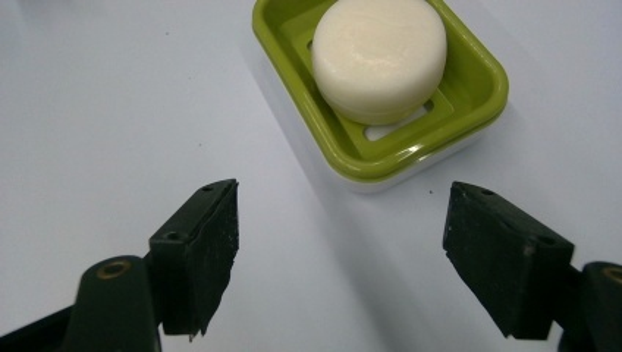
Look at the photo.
- Work out how much farther pixel (x=162, y=191) lies from the camera than pixel (x=396, y=229) does.
- 1.1 inches
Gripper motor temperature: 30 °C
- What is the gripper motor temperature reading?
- 30 °C
- whether pixel (x=96, y=99) is farther from the viewer than pixel (x=596, y=154)
Yes or no?
- yes
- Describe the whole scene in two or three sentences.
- A green dish with a white base sits on a plain white surface, holding a round cream-coloured object that looks like a bar of soap. Two dark gripper fingers reach in from the lower left and lower right, with nothing between them but the bare surface.
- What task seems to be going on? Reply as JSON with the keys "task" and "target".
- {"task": "possibly approaching to grasp an object", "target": "the soap dish or the soap in it"}
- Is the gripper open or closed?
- The gripper is open.
